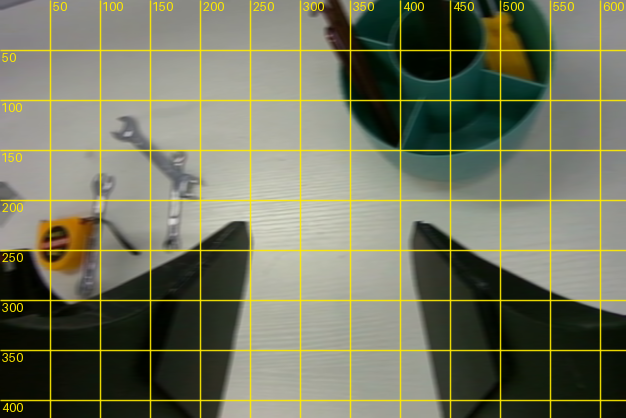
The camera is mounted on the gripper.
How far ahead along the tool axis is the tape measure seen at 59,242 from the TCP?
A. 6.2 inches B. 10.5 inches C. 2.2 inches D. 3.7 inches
A
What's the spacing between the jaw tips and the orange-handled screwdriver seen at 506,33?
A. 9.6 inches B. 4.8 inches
A
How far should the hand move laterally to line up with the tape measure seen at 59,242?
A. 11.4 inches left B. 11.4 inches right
A
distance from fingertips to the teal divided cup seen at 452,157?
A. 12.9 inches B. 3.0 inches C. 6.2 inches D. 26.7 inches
C
